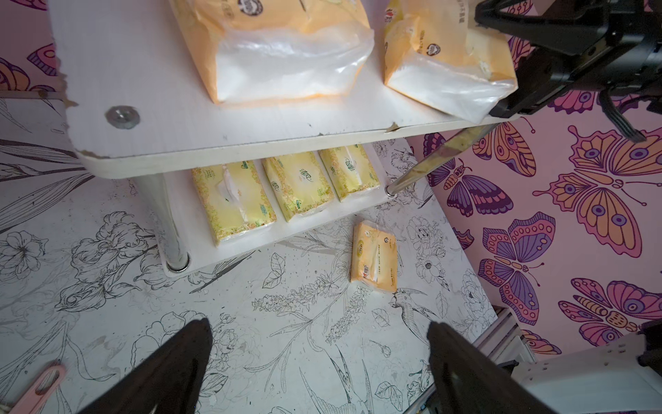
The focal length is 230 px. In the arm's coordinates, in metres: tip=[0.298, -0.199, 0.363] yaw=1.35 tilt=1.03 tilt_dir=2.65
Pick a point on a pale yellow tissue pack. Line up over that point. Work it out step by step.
Pale yellow tissue pack: at (228, 186)
Spot straight below the gripper: (231, 339)
Offset right in the image ≈ -0.049 m
Offset up in the image ≈ 0.192 m
Image right, in the arm's axes = (cos(yaw), sin(yaw)) = (cos(1.35), sin(1.35)) = (0.219, 0.976)
Image up, in the arm's axes = (-sin(yaw), cos(yaw)) = (-0.976, 0.219)
Move = offset right × image right + offset up × image up = -0.049 × (0.219, 0.976) + 0.192 × (-0.976, 0.219) = (-0.198, -0.006) m
Goal = tip + move = (0.298, -0.199) + (-0.198, -0.006) = (0.100, -0.205) m
Length of the move = √((-0.198)² + (-0.006)²) = 0.198 m
Lined up to begin with (within 0.02 m)? 0.198 ≥ 0.02, so no
